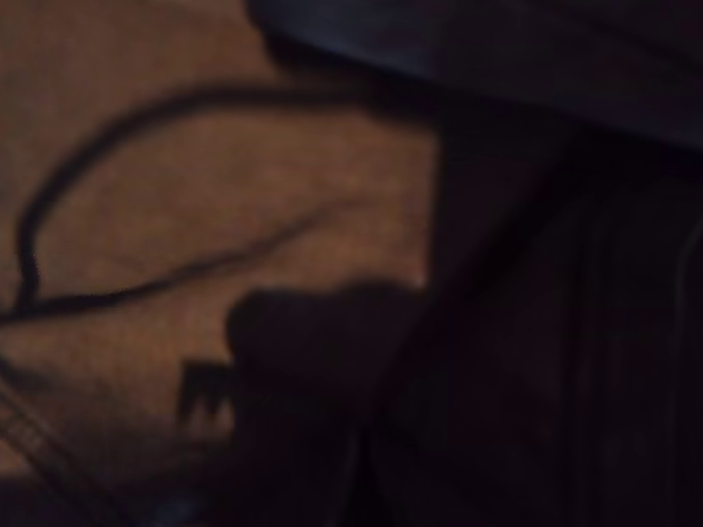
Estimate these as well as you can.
Seen from the camera, the surface at (x=180, y=143) lies at a depth of 5.3 inches.
From where the picture was taken, the surface at (x=640, y=399) is about 4.5 inches away.
The surface at (x=228, y=398) lies at roughly 5.1 inches from the camera.
Relative to the camera, the surface at (x=24, y=231) sits at a depth of 5.7 inches.
The distance from the camera to the surface at (x=348, y=12) is 4.8 inches.
The surface at (x=316, y=423) lies at roughly 5.0 inches from the camera.
The z-distance from the camera to the surface at (x=5, y=280) is 5.8 inches.
